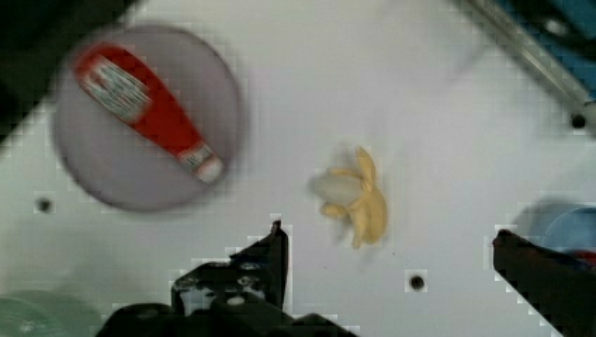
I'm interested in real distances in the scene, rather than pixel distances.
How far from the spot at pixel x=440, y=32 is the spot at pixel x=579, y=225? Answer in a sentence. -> My estimate is 30.8 cm.
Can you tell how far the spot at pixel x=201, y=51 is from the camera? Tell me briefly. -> 53.4 cm from the camera.
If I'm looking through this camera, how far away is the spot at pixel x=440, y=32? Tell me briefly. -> Around 56.7 cm.
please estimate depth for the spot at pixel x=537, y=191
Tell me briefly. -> 56.9 cm from the camera.
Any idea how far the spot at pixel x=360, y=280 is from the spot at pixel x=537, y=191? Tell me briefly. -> Roughly 26.0 cm.
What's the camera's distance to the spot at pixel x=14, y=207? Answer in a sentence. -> The depth is 52.4 cm.
